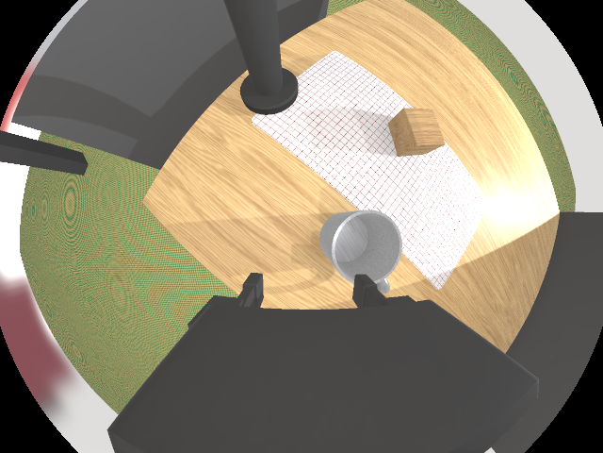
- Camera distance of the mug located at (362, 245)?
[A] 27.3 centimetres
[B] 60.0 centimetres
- A
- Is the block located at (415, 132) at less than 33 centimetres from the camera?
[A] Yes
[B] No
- A
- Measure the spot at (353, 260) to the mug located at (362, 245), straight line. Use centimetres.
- 2.4 centimetres
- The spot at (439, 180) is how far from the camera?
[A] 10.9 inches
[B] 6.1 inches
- A
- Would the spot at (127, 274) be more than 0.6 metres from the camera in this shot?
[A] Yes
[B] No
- A
